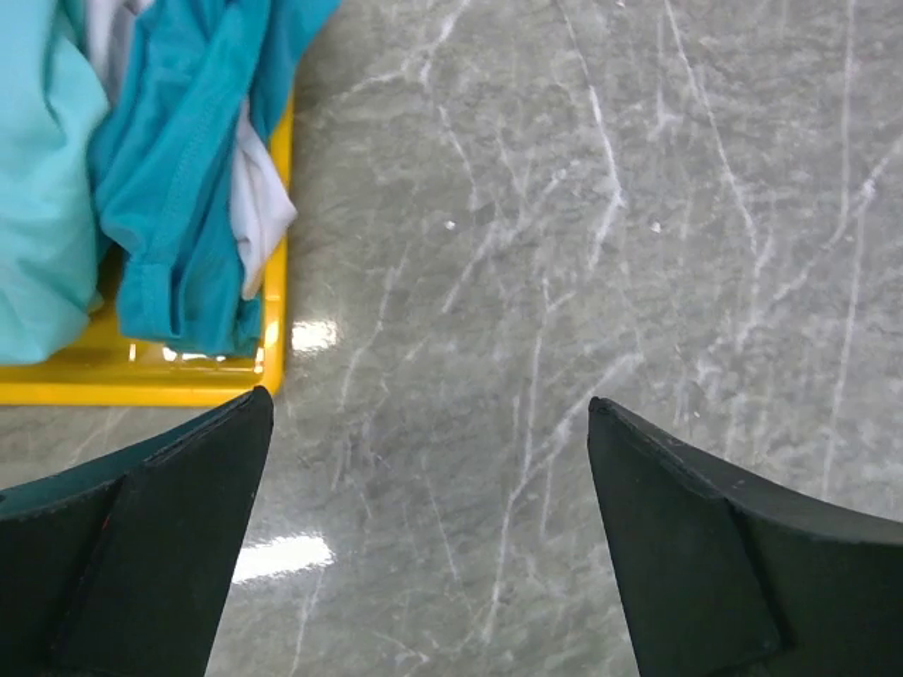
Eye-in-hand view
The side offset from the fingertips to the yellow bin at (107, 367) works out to 22 cm to the left.
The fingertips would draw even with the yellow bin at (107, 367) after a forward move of 13 cm.
